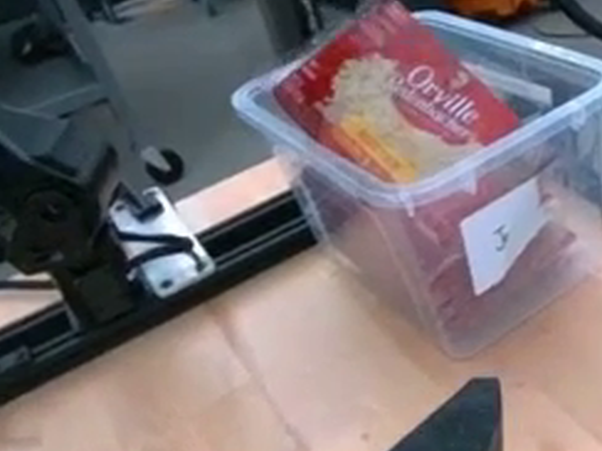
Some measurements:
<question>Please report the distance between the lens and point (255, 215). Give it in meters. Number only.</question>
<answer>0.728</answer>
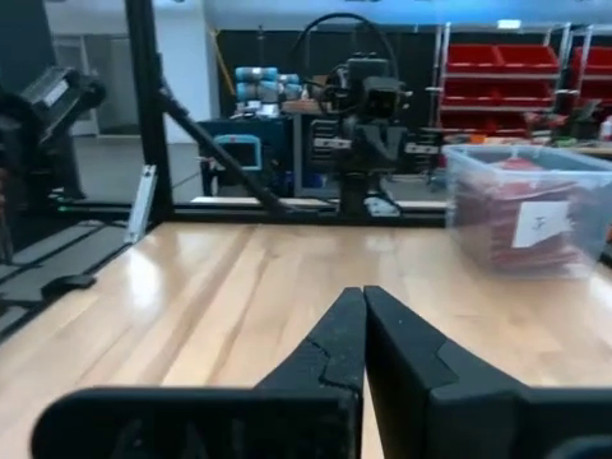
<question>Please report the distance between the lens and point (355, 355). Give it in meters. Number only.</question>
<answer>0.068</answer>
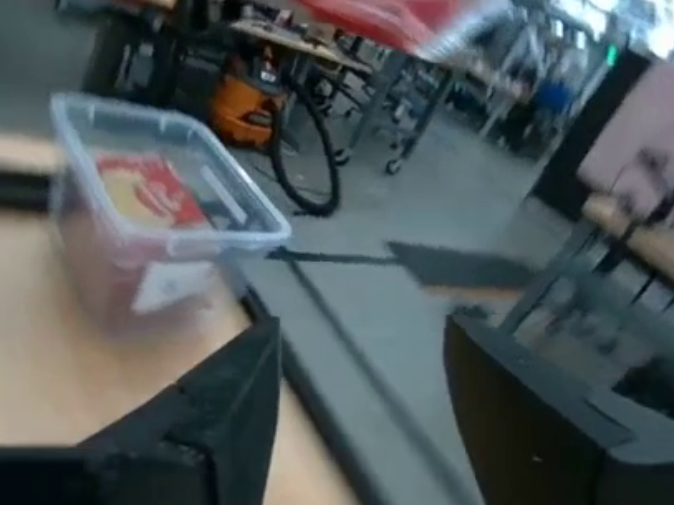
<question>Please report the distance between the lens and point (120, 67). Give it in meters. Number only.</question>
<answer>2.665</answer>
